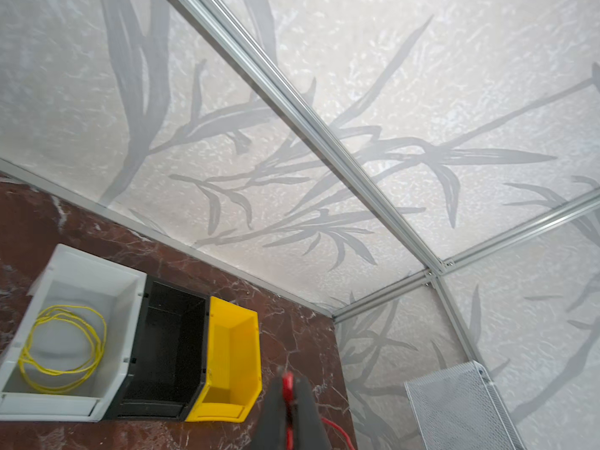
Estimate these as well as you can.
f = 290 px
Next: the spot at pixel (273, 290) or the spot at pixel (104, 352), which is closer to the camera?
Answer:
The spot at pixel (104, 352) is closer.
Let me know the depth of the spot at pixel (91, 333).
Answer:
41.0 cm.
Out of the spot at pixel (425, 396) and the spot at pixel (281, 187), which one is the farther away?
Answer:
The spot at pixel (425, 396) sits farther back.
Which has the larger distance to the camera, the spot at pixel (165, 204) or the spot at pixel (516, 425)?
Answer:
The spot at pixel (516, 425) is more distant.
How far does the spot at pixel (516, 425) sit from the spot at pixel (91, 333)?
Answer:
My estimate is 89.3 cm.
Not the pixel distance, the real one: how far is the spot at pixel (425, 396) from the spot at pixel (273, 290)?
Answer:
Roughly 48.4 cm.
